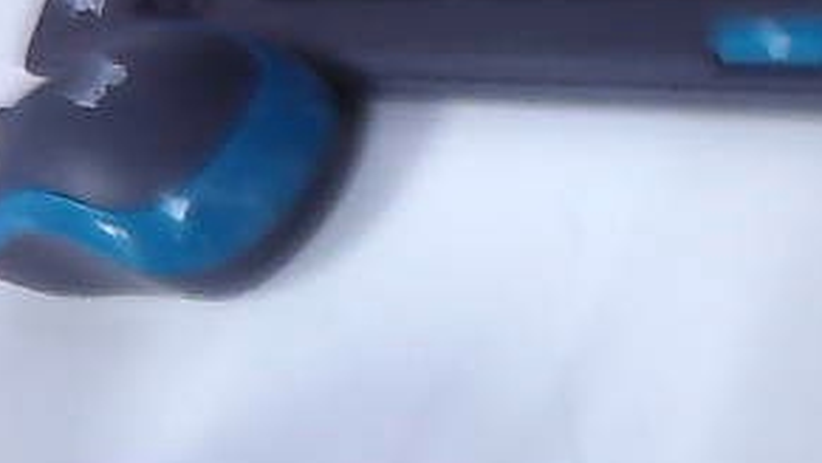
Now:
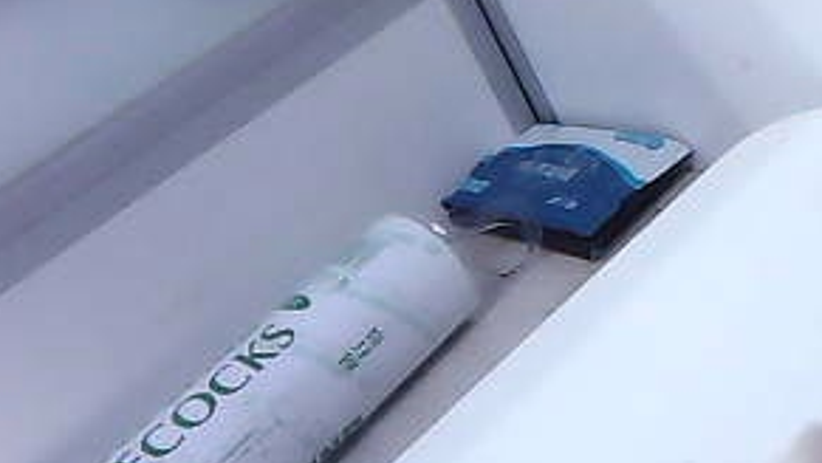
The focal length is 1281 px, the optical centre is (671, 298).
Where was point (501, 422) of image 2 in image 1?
out of view
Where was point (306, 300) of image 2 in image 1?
out of view
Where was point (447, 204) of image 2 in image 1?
out of view
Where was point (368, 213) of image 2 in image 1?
out of view
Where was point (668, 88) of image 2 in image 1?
out of view
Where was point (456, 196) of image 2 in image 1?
out of view
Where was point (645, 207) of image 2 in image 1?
out of view
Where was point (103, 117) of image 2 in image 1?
out of view
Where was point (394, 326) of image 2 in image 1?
out of view
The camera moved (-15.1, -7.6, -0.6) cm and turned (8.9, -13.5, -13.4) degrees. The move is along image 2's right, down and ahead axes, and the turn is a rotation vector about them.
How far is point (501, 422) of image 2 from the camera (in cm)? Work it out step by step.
Same point in image 1: out of view, so can't triangulate
Estimated depth ≈ 49.6 cm
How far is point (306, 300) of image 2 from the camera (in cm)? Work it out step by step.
Same point in image 1: out of view, so can't triangulate
Estimated depth ≈ 61.9 cm
